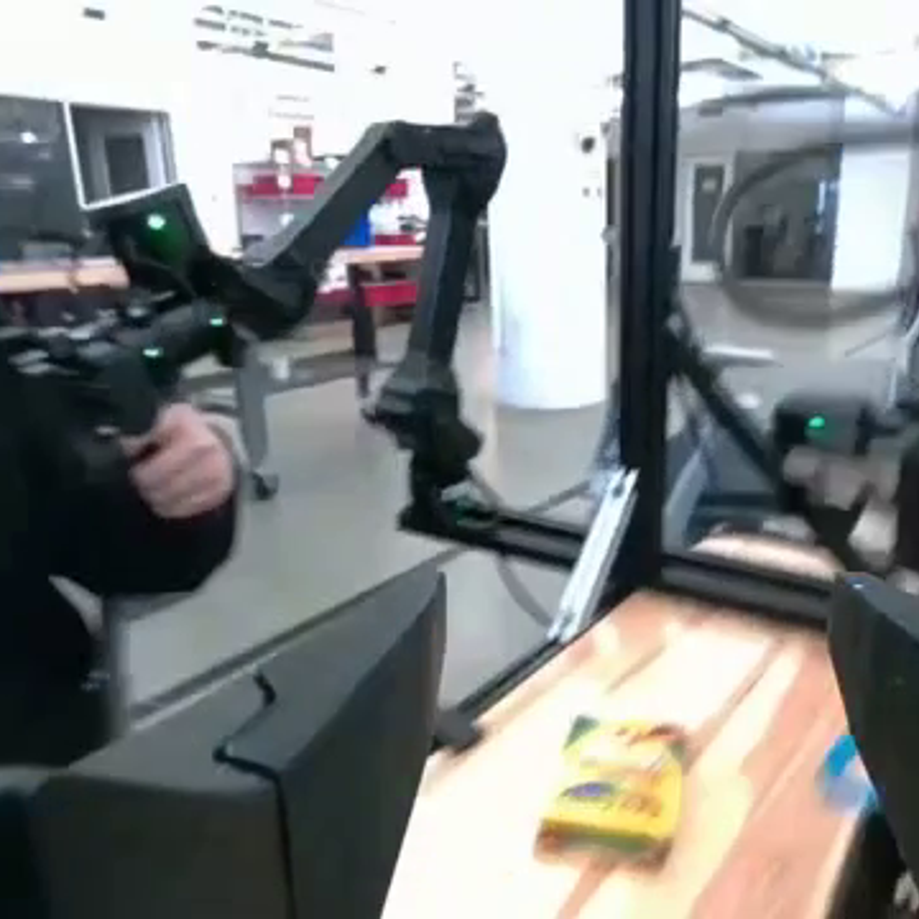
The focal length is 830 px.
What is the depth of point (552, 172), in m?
4.149
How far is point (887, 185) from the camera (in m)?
4.597
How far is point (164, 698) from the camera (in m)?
2.075
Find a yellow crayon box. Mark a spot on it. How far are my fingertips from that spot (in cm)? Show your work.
Where the fingertips would meet: pixel (639, 601), depth ≈ 10.9 cm
Yellow crayon box: pixel (619, 802), depth ≈ 45.2 cm
Ahead = object depth - fingertip depth = 45.2 - 10.9 = 34.3 cm
Right of the fingertips ≈ 2.2 cm
Down from the fingertips ≈ 16.9 cm
Straight-line distance = √(ahead² + right² + down²) = √(34.3² + 2.2² + 16.9²) = 38.3 cm
